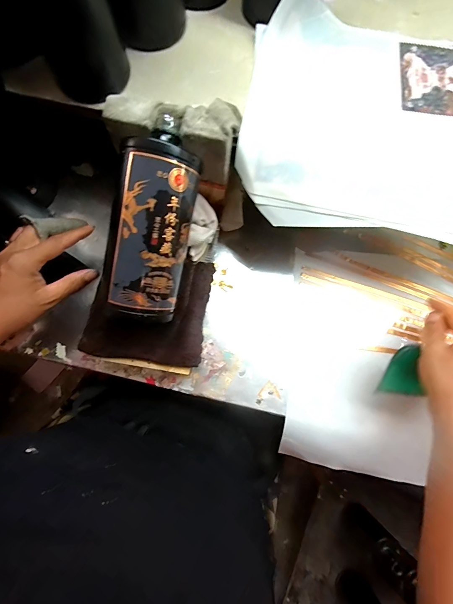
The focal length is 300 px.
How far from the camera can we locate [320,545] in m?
0.770

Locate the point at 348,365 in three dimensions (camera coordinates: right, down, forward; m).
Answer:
(0.158, 0.082, 0.382)

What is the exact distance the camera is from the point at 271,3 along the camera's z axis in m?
0.308

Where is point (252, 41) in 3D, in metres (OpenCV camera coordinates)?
(0.029, -0.294, 0.334)

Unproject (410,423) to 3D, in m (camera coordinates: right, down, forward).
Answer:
(0.217, 0.143, 0.349)

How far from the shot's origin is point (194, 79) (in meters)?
0.326

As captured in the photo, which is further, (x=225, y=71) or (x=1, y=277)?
(x=225, y=71)

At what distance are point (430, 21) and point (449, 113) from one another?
130 mm

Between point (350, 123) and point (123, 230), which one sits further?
point (350, 123)

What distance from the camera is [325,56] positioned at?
1.089ft

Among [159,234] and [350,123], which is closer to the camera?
[159,234]

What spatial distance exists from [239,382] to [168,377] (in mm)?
89

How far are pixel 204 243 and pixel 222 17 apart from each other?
0.843ft

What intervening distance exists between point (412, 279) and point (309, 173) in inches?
8.72

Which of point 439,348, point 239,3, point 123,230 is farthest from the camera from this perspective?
point 239,3

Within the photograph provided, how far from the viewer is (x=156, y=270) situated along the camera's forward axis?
0.915ft

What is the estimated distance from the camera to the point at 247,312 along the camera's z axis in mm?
404

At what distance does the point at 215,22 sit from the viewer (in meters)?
0.340

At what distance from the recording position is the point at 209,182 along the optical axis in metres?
0.352

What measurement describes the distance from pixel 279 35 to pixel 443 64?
19.0cm

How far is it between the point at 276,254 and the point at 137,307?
22.5 centimetres

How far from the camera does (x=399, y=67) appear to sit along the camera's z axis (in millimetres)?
333

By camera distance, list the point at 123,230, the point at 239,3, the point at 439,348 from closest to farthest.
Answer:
the point at 123,230
the point at 439,348
the point at 239,3
